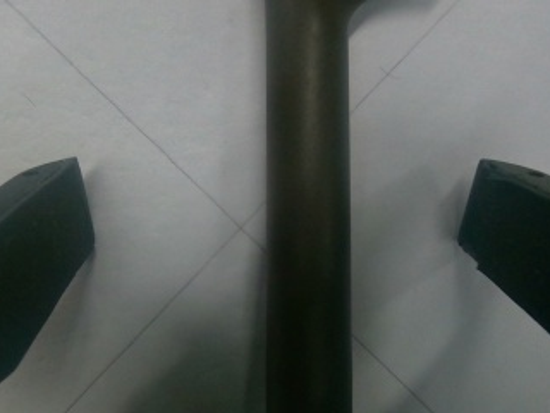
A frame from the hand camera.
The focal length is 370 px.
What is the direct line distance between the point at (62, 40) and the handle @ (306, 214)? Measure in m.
approx. 0.075 m
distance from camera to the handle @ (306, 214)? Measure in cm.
approx. 7.9 cm
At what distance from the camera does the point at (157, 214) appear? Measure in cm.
approx. 9.3 cm
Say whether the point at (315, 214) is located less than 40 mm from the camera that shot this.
no
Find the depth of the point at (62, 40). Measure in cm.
approx. 9.0 cm
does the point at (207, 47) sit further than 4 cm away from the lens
yes
